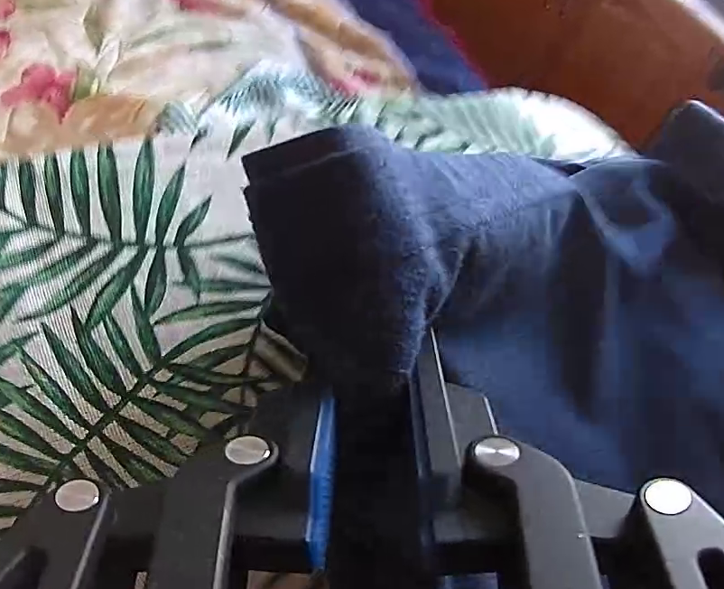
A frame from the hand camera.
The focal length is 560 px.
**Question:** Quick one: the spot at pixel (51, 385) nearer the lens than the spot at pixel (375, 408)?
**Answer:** no

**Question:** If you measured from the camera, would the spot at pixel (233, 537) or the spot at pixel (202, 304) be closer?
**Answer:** the spot at pixel (233, 537)

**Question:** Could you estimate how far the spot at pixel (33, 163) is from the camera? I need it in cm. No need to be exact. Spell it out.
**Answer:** seventeen centimetres

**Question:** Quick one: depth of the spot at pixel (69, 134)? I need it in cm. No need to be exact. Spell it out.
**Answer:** forty-nine centimetres

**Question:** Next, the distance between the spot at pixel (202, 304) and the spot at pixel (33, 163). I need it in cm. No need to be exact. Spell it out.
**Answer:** nine centimetres

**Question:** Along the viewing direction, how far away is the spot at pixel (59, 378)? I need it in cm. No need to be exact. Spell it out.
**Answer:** fourteen centimetres

